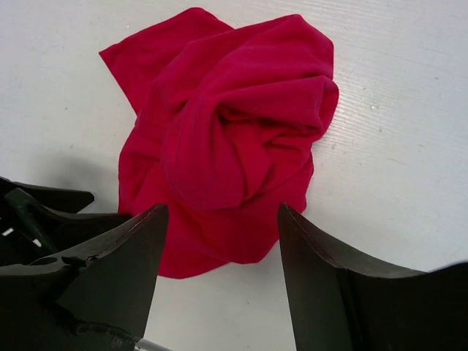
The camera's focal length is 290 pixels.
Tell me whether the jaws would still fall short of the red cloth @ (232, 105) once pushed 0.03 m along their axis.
Yes
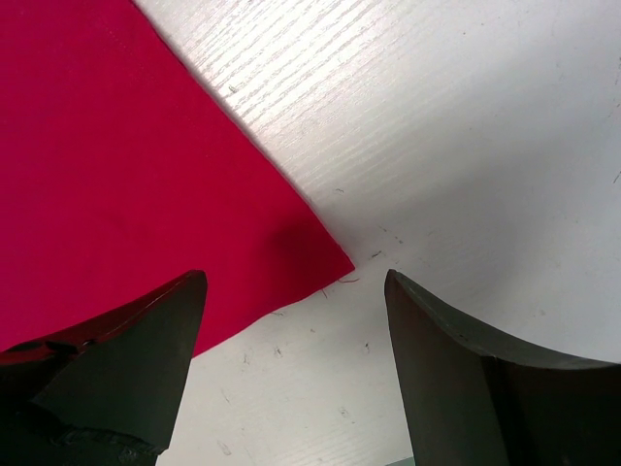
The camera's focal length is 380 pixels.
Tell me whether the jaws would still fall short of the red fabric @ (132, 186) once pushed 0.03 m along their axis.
Yes
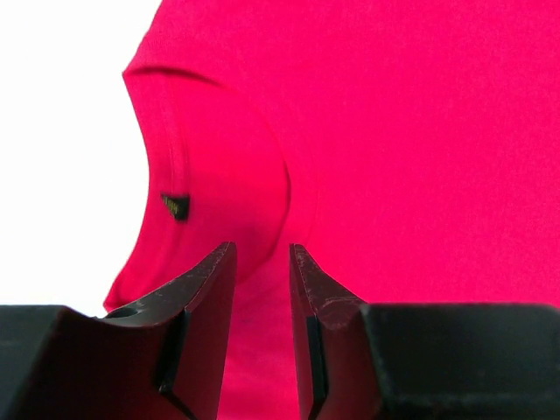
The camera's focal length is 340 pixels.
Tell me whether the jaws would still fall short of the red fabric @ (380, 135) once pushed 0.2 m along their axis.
No
